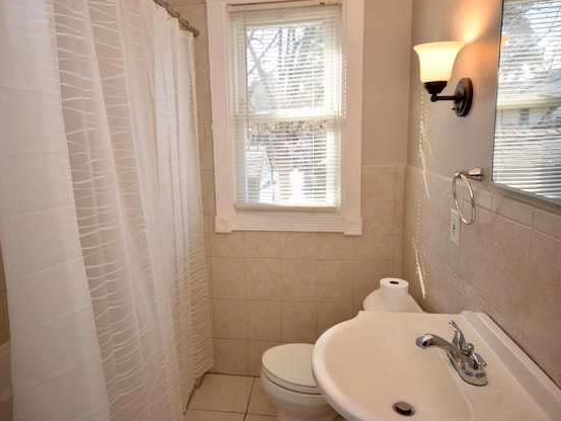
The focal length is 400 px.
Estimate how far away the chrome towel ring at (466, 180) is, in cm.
123.8
